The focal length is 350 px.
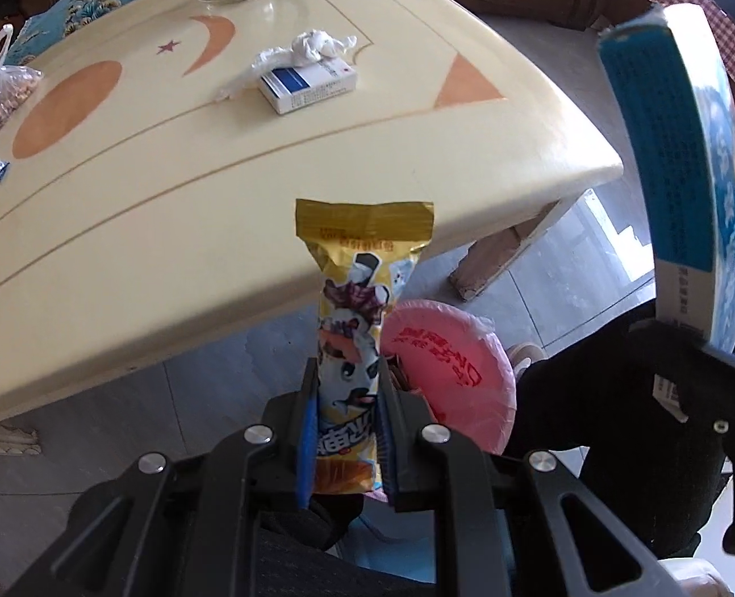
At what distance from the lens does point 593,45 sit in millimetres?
1294

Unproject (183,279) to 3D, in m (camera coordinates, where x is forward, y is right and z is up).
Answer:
(0.227, -0.133, 0.013)

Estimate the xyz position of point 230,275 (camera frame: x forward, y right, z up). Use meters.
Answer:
(0.231, -0.095, 0.016)

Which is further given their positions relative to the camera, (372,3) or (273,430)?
(372,3)

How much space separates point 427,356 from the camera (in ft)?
1.864

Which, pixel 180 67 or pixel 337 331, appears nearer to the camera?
pixel 337 331

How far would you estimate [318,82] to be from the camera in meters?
0.272

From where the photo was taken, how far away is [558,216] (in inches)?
16.91

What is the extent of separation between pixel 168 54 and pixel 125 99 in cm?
9.6

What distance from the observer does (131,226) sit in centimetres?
23.7

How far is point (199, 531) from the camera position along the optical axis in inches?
1.86

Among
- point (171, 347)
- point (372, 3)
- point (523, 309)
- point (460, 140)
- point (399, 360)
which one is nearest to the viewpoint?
point (171, 347)

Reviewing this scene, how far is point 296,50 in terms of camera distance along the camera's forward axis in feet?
0.859

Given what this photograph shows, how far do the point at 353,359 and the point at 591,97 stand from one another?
1.597 metres

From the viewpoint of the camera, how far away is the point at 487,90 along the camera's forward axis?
0.320 m

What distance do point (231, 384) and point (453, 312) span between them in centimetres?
45.9

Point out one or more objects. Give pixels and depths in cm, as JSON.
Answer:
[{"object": "crumpled white tissue", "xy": [311, 45], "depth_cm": 25.9}, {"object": "small blue-and-white carton", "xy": [307, 85], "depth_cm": 27.0}, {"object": "pink plastic bag", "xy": [446, 368], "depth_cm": 55.9}]
